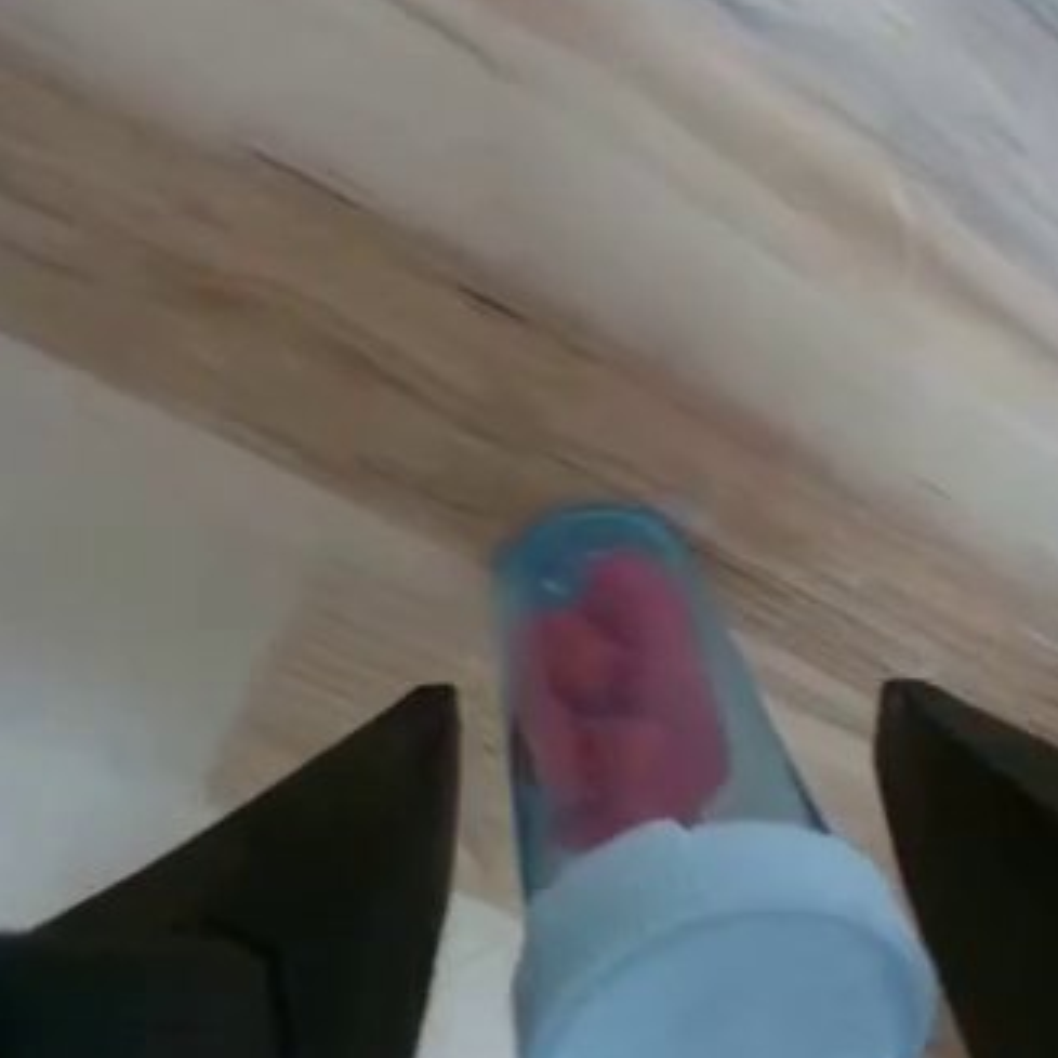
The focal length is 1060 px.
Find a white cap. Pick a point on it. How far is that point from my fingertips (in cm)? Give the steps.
Where the fingertips would meet: at (668, 732), depth ≈ 11.0 cm
White cap: at (725, 991), depth ≈ 6.9 cm
Forward = object depth − fingertip depth = 6.9 − 11.0 = -4.1 cm
Right of the fingertips ≈ 0.0 cm
Down from the fingertips ≈ 1.0 cm
Distance = √(forward² + right² + down²) = √((-4.1)² + 0.0² + 1.0²) = 4.2 cm
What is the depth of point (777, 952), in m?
0.068
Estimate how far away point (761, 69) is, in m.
0.101
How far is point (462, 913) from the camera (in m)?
0.144
